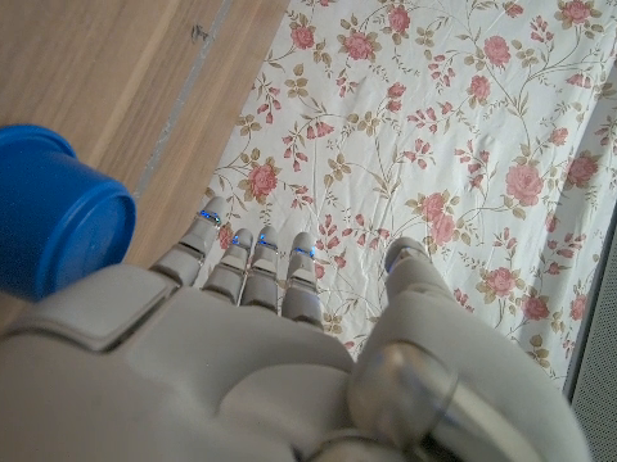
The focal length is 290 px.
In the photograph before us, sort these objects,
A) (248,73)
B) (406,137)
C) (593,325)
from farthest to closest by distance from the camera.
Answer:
(593,325)
(406,137)
(248,73)

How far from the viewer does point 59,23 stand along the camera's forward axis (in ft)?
0.388

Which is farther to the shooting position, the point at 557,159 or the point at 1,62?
the point at 557,159

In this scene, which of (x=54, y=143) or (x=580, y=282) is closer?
(x=54, y=143)

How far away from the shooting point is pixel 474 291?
2.092 ft

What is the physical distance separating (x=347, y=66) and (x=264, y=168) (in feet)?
0.876

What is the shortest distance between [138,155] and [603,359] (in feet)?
5.550

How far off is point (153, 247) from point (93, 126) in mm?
214

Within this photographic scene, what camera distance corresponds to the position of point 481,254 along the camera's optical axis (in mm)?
646

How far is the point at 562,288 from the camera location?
2.224 ft

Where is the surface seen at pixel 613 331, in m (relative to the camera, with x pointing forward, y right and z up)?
(1.236, 1.163, -0.364)

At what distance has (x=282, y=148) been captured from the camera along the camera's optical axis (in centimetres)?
57.3

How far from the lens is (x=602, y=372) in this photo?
3.975 feet

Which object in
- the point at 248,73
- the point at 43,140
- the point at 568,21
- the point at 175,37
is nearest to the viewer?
the point at 43,140

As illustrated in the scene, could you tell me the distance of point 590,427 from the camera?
117.7 cm

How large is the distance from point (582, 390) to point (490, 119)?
1193 millimetres

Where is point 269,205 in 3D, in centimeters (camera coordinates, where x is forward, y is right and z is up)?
(55.9, -8.1, 4.5)

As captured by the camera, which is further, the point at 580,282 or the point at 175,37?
the point at 580,282

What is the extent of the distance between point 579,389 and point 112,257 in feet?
5.583

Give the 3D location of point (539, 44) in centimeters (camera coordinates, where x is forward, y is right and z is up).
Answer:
(71.0, 50.3, 38.1)

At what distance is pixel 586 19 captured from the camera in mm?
734

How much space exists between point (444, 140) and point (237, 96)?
44.0 cm

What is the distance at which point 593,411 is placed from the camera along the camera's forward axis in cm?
118.8
